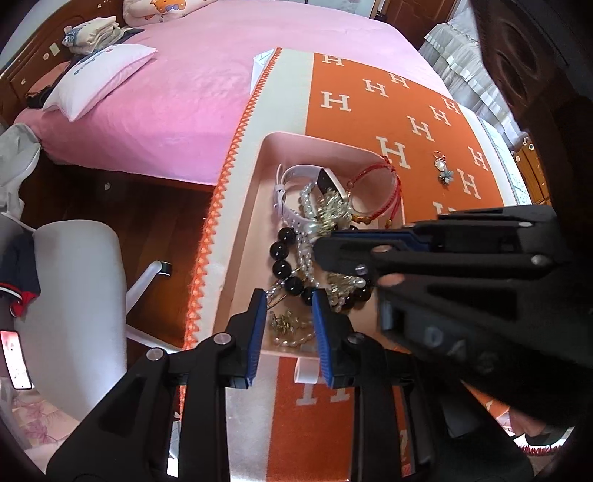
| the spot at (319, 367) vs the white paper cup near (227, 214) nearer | not in this picture |
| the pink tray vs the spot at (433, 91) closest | the pink tray |
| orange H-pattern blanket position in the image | (371, 93) |
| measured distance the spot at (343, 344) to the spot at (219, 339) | 5 cm |
